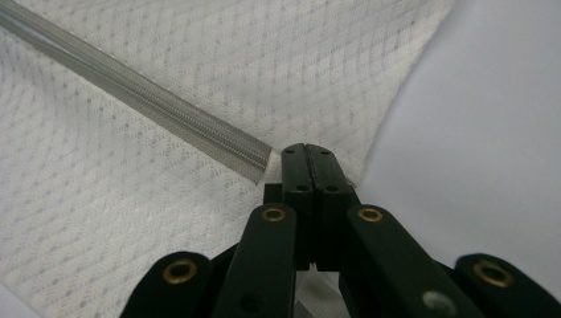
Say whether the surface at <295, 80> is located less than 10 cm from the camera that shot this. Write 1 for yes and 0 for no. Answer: 0
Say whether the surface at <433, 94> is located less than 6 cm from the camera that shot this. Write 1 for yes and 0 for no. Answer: 0
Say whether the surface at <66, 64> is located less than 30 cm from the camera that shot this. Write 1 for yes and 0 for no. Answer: 1
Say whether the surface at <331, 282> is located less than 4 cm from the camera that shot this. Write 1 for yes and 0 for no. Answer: 0
